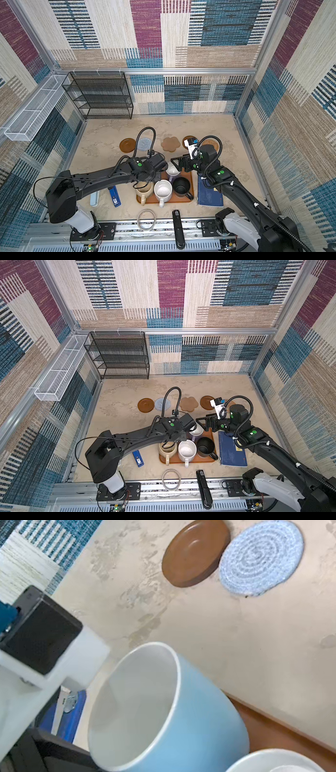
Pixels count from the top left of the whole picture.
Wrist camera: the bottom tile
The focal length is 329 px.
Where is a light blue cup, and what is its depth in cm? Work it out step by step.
Position in the image: (185, 724)
Edges: (92, 757), (224, 694)
Size in pixels = √((224 − 92)² + (757 − 694)²) = 146 px
Physical size ≈ 9.4 cm
Depth = focal length × physical size ÷ size in pixels = 329 × 9.4 ÷ 146 = 21.2 cm
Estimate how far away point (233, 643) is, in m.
0.362
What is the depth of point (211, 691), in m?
0.223
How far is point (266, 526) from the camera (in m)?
0.409
